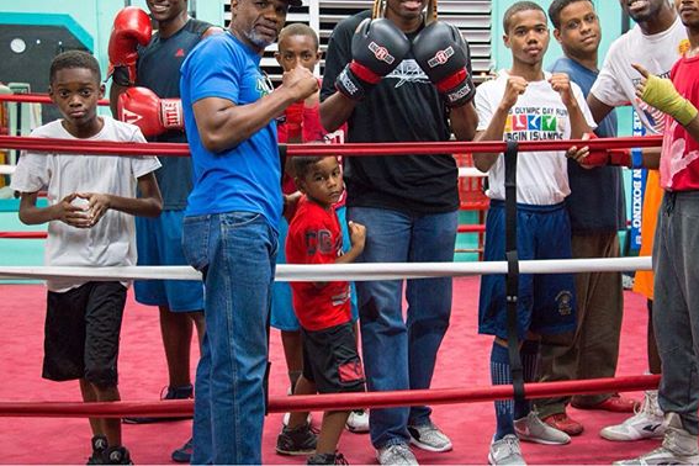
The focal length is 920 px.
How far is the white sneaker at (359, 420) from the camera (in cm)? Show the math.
Edge pixels: (358, 410), (358, 433)
Real size across the view ≈ 6.9 cm
Size in the image = 433 − 410 = 23 px
Depth = focal length × real size / size in the image = 920 × 6.9 / 23 = 276.0 cm
